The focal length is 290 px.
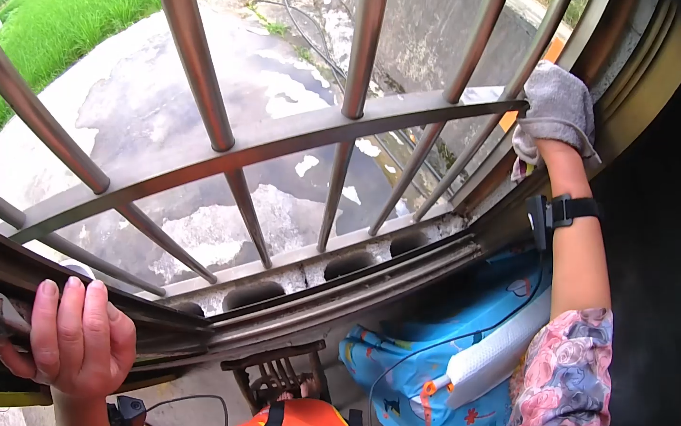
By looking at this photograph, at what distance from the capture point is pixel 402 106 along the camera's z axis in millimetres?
262

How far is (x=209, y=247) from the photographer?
1.76 metres

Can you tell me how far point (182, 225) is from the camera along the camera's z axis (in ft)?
5.90

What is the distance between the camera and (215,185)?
6.418ft

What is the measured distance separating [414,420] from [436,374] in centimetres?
17.9

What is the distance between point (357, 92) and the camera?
0.729 ft

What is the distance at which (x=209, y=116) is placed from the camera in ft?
0.60

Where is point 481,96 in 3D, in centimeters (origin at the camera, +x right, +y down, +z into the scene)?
(17.1, -13.3, 29.5)

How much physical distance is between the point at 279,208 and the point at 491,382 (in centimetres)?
167.7

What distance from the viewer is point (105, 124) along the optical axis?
2076mm

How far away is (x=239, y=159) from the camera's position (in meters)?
0.23

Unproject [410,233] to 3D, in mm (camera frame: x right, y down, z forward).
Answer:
(165, 47, 678)

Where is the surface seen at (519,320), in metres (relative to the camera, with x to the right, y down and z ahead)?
(0.470, 0.261, 0.609)

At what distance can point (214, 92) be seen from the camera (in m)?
0.17
